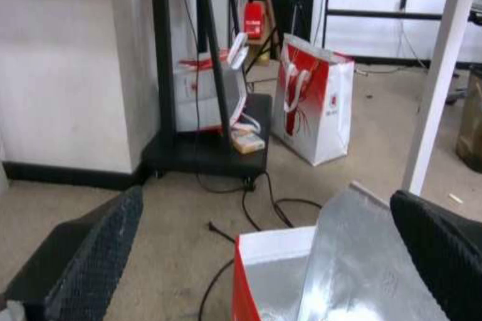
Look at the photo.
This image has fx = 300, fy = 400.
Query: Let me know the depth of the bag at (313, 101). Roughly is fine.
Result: about 1.08 m
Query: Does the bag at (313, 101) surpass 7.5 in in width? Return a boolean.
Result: true
